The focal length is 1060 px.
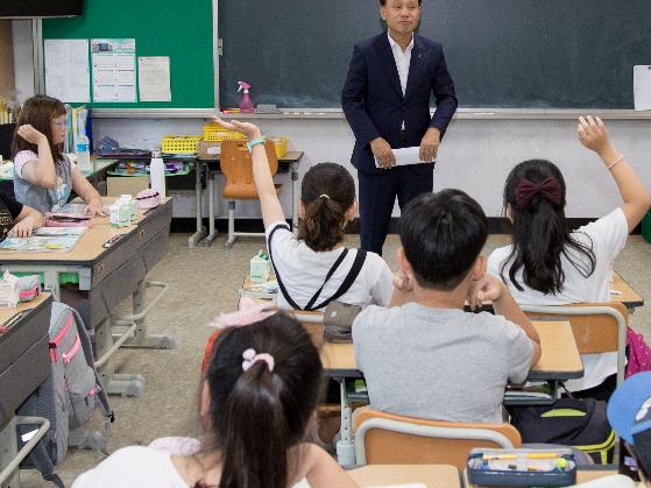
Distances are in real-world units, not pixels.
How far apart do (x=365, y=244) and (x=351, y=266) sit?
1.82 metres

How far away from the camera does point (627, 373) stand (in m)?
3.56

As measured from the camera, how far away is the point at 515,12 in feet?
24.7

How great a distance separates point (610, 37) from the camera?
24.7 ft

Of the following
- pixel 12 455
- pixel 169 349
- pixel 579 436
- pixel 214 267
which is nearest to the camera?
pixel 579 436

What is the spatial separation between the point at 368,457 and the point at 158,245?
3.08 metres

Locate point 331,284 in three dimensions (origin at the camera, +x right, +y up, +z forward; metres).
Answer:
(0.02, -0.13, 3.36)

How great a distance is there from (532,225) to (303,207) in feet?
2.42

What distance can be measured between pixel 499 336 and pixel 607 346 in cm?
99

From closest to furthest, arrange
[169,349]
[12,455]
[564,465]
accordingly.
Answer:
[564,465], [12,455], [169,349]

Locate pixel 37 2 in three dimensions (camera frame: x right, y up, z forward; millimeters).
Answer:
(-1997, 1682, 7442)

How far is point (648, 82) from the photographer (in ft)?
24.8

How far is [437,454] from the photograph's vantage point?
2.48 m

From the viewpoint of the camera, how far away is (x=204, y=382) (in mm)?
1786

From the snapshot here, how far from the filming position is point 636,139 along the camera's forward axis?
776 cm

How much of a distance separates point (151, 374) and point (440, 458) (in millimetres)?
2927

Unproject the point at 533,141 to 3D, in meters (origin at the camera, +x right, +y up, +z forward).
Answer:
(1.55, 0.76, 7.81)

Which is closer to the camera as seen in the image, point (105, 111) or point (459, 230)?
point (459, 230)

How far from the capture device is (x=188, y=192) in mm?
8198

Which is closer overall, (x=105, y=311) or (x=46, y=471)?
(x=46, y=471)

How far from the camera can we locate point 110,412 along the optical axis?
458cm

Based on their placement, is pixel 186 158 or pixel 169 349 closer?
pixel 169 349

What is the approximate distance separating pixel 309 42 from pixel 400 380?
5477mm
